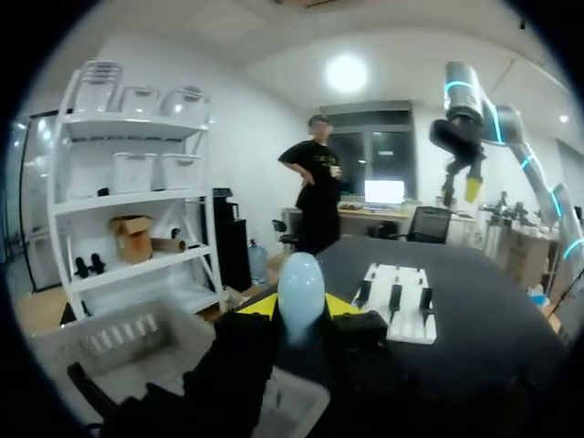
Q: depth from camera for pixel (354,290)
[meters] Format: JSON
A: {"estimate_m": 0.380}
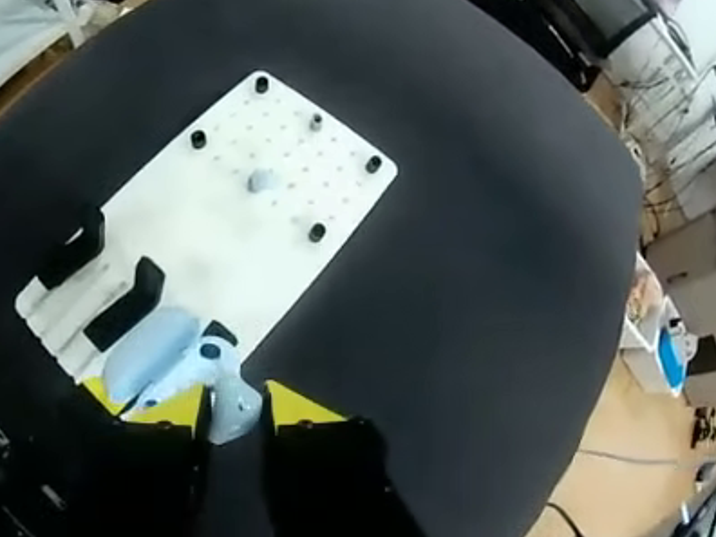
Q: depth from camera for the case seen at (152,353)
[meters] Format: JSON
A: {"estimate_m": 0.123}
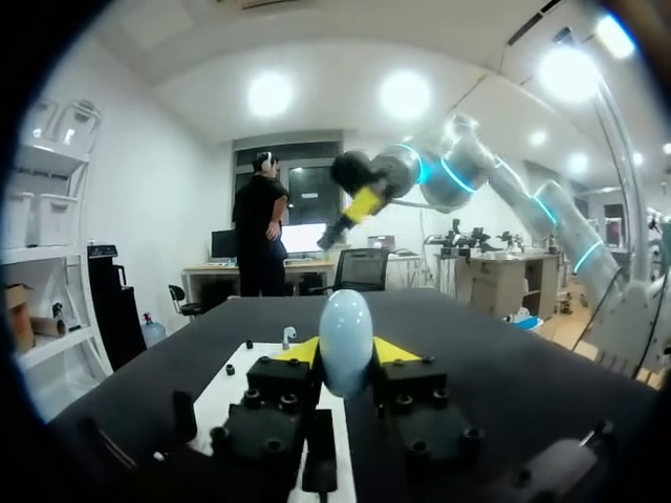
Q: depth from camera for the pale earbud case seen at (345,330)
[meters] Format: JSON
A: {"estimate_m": 0.093}
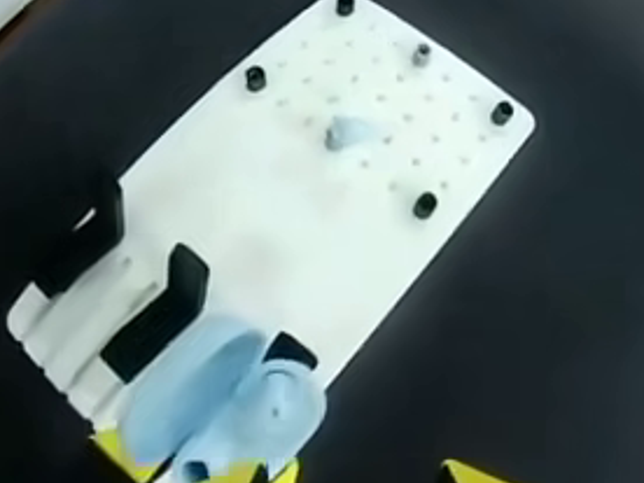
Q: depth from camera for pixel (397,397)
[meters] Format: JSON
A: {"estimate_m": 0.231}
